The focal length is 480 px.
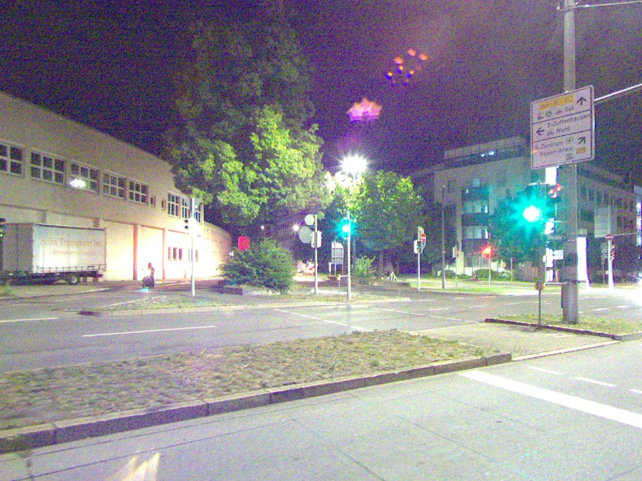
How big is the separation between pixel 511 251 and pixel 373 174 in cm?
3156

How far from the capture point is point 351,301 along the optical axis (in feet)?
61.4

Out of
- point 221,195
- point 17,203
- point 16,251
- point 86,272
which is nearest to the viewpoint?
point 221,195

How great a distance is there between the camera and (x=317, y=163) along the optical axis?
27.5 m

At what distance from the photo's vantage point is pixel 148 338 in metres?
8.47

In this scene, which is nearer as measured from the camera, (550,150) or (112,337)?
(112,337)

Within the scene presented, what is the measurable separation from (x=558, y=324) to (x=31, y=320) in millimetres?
12428

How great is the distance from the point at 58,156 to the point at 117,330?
28833 mm

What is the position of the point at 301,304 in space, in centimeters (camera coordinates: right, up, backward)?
(-69, -218, -1673)

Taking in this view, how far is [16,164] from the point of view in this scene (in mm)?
34969

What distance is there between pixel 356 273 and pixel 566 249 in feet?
54.5

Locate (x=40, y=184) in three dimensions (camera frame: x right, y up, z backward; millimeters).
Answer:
(-19109, 3659, -30914)

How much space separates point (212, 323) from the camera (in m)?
10.8

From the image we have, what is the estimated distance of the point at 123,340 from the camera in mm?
8211

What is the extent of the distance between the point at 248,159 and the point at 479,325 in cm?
1449

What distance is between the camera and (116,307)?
41.9ft

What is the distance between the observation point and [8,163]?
113ft

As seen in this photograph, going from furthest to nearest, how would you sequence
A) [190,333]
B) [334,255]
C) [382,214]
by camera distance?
[334,255]
[382,214]
[190,333]

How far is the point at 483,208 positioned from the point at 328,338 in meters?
72.1

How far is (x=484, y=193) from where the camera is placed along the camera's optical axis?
70270mm

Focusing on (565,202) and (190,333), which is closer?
(190,333)

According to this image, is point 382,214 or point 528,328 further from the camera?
point 382,214

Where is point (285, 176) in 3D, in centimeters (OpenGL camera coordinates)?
(-172, 293, -2273)
